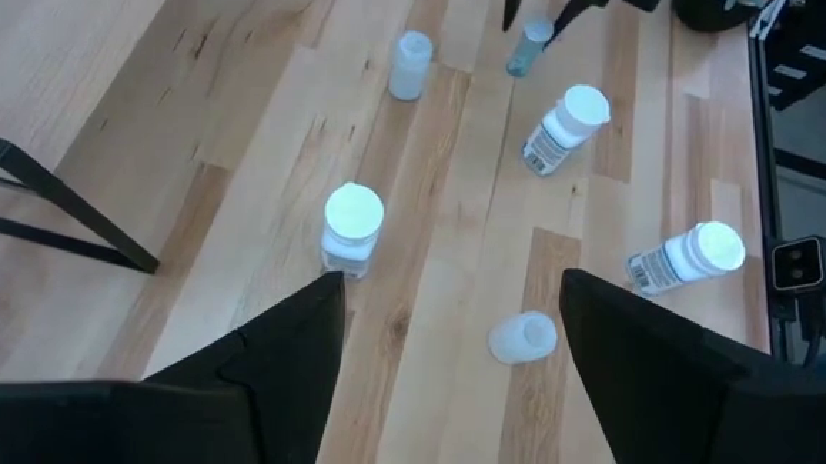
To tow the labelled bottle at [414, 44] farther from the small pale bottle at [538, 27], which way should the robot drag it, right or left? left
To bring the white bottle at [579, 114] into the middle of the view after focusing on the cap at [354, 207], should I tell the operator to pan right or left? right
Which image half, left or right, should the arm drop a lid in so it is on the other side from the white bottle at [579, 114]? left
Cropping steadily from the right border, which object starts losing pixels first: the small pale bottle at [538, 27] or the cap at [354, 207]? the small pale bottle
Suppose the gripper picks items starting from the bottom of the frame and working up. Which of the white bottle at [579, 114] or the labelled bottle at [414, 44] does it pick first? the white bottle
